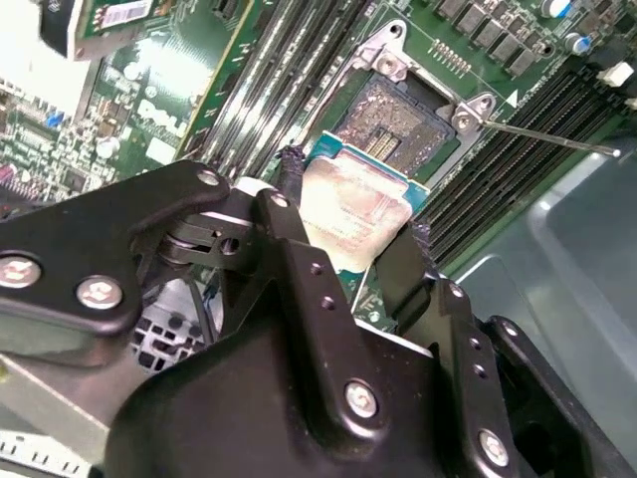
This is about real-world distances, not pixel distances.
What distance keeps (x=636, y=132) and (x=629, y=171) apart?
0.02 m

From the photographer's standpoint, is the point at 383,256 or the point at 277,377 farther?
the point at 383,256

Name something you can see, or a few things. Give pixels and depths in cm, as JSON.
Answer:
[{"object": "cpu", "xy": [356, 213], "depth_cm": 14.5}]

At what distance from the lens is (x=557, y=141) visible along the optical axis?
147 millimetres

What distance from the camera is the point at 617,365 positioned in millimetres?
145

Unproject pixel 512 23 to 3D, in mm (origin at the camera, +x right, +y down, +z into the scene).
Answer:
(84, -92, 169)

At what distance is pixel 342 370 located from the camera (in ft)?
0.21

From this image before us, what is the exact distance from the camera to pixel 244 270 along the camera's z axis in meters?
0.11

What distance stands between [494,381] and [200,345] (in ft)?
0.86

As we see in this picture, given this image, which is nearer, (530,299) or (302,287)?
(302,287)

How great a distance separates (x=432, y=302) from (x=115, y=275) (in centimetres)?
8.6

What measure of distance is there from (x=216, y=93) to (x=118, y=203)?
106 millimetres

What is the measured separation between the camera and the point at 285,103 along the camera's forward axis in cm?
19.2

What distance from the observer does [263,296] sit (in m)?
0.09

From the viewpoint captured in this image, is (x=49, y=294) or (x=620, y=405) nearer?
(x=49, y=294)

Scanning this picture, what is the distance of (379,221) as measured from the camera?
0.481 ft

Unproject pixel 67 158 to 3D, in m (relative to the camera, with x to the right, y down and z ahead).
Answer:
(-0.138, -0.043, 0.217)

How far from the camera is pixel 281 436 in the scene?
5.8cm
